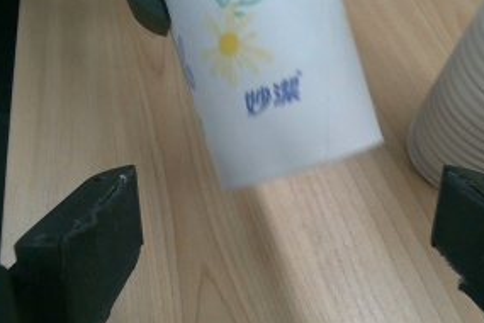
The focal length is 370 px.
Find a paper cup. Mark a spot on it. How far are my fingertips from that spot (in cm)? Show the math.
Where the fingertips would meet: at (283, 184), depth ≈ 11.2 cm
Paper cup: at (264, 36), depth ≈ 9.5 cm
Ahead = object depth - fingertip depth = 9.5 - 11.2 = -1.7 cm
Right of the fingertips ≈ -0.6 cm
Down from the fingertips ≈ -3.9 cm
Distance = sqrt(ahead^2 + right^2 + down^2) = sqrt((-1.7)^2 + (-0.6)^2 + (-3.9)^2) = 4.3 cm
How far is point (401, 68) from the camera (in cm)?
25.7
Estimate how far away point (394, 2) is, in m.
0.296
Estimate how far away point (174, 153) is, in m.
0.221
